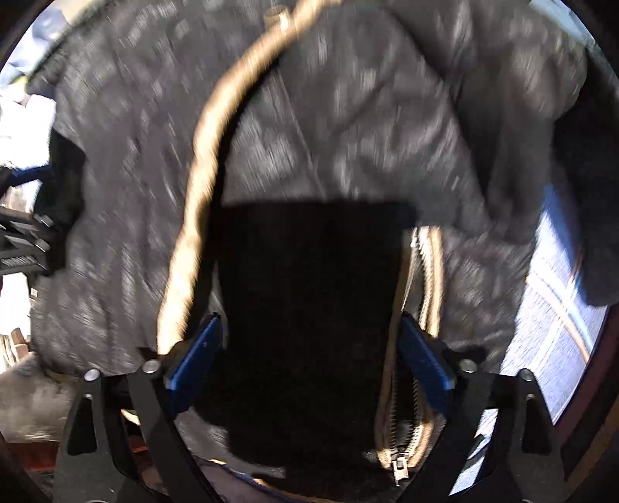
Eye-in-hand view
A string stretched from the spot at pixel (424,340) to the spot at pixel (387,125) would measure 95 mm.
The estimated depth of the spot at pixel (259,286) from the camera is 108 mm.
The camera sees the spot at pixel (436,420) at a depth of 91 mm.
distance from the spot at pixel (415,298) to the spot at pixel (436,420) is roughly 74 mm
